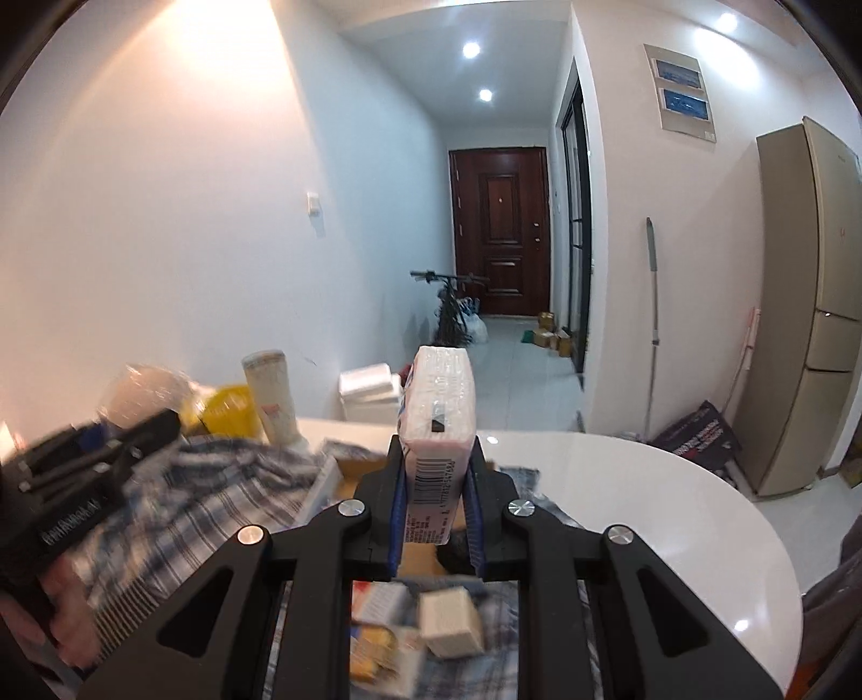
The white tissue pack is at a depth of 9.6 centimetres.
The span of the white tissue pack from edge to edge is 2.0 centimetres.
